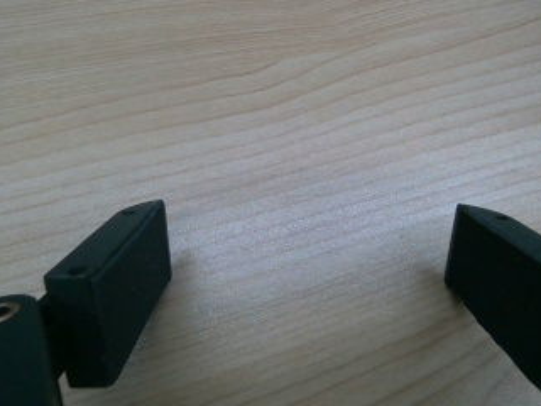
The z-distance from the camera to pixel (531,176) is 0.119 meters.
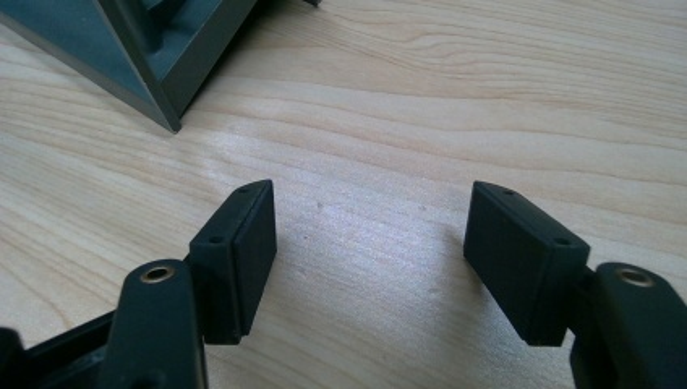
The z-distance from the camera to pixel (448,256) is 0.105 meters.
